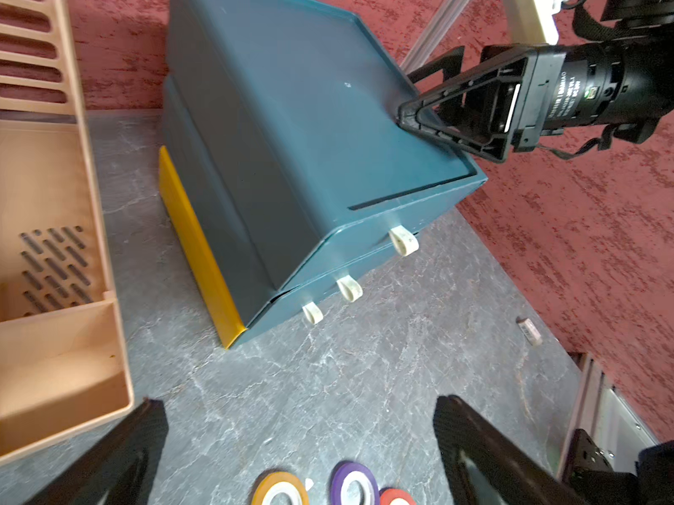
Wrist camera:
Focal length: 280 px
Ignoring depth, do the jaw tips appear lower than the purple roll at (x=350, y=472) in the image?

no

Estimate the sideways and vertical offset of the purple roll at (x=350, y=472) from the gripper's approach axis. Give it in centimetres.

right 5.1 / down 23.5

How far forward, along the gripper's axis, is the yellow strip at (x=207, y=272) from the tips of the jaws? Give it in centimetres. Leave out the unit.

17.6

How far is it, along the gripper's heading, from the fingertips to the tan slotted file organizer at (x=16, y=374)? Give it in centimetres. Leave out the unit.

9.2

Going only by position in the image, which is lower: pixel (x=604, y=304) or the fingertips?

the fingertips

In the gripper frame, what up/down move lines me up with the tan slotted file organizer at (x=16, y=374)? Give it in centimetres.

down 9.0

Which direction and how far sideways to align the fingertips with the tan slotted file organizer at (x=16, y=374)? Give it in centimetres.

left 22.0

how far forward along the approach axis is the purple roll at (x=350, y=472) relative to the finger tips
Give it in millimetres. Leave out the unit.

101

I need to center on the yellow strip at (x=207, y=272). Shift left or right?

left

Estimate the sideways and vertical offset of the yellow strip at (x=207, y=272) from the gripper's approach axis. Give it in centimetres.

left 9.1 / down 5.5

